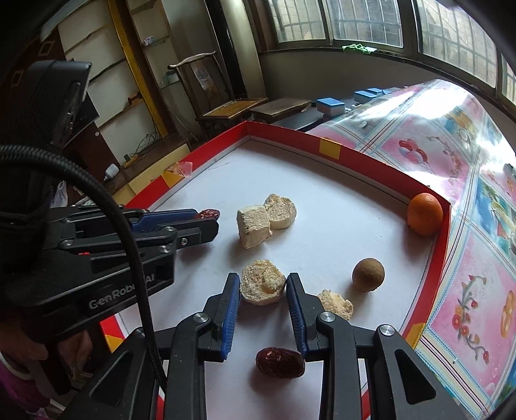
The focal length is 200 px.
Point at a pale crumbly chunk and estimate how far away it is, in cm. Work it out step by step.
Pixel: (253, 222)
Edges: (248, 206), (258, 243)
Apparent span = sqrt((258 - 248)^2 + (243 - 206)^2) = 38 px
Physical span ≈ 2.7 cm
Distance = focal length * physical span / apparent span = 200 * 2.7 / 38 = 14.2 cm
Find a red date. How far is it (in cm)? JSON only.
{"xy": [274, 362], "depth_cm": 8.9}
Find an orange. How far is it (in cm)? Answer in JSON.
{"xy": [425, 210], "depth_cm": 11.5}
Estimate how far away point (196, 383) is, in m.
0.05
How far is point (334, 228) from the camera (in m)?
0.15
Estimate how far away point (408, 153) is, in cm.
19.0
